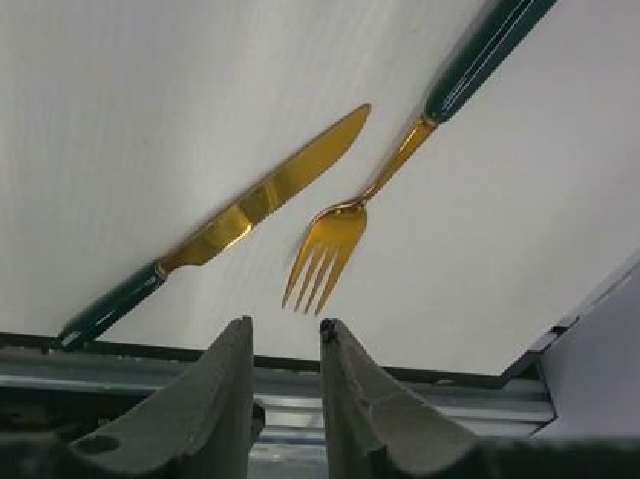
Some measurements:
**Question:** In this picture, how far from the camera is the fork at (415, 143), in mm? Just the number.
**Answer:** 223

**Question:** Check: point (377, 395) nearer than 200 mm to camera? (yes/no)
**Answer:** Yes.

**Question:** quick q: point (502, 35) under 90 mm from the cam? (yes/no)
**Answer:** No.

**Question:** Give the depth of point (273, 221) relative to the camera. Use mm. Just the number.
**Answer:** 252

**Question:** Depth check: which is nearer the camera, point (470, 410) or point (527, 162)?
**Answer:** point (527, 162)

